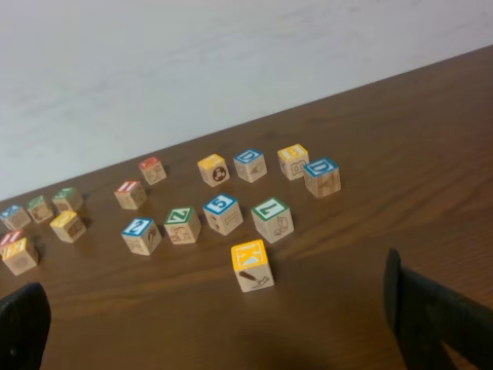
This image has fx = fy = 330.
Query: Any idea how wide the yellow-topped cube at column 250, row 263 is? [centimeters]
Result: About 2.9 centimeters, judging by the image.
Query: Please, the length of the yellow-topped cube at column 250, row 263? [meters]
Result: It's about 0.041 meters long.
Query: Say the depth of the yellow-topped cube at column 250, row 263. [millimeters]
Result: It's about 288 millimeters away.
